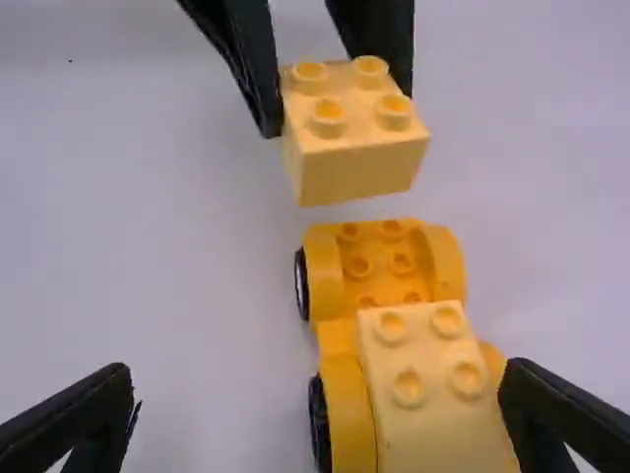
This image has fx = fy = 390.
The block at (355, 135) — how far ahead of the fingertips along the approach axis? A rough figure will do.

21 millimeters

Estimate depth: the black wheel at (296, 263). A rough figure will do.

145 millimeters

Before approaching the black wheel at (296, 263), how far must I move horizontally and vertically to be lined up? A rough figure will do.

8 millimeters to the left; 2 millimeters up

